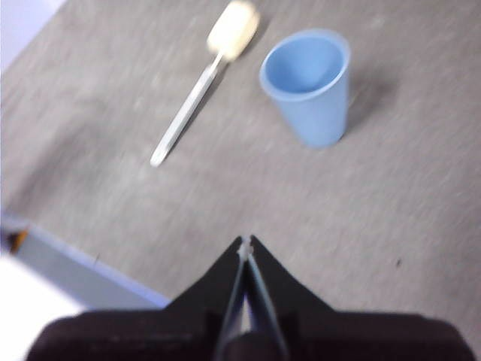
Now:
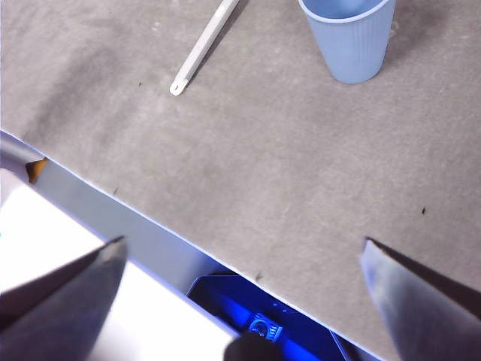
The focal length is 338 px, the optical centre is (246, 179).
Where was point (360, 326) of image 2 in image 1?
out of view
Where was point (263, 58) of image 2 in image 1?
[238, 127]
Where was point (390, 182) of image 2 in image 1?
[364, 236]
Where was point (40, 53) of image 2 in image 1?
[26, 130]
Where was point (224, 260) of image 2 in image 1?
hidden
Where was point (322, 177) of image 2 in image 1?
[300, 235]
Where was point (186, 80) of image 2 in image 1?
[165, 151]
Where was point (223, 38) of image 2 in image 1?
[201, 111]
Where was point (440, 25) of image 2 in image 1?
[392, 93]
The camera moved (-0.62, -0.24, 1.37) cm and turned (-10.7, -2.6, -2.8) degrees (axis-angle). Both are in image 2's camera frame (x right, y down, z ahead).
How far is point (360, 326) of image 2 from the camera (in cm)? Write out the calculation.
Same point in image 1: out of view, so can't triangulate
Estimated depth: about 28.8 cm
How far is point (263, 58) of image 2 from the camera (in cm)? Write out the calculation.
Same point in image 1: (238, 127)
Lens distortion: small
Corrected for the turn = (238, 127) rotated by (10.7, 2.6, 2.8) degrees = (258, 60)
Shift in x = 258 - 263 = -5 px, too small to triangulate
Estimated depth: about 41.9 cm
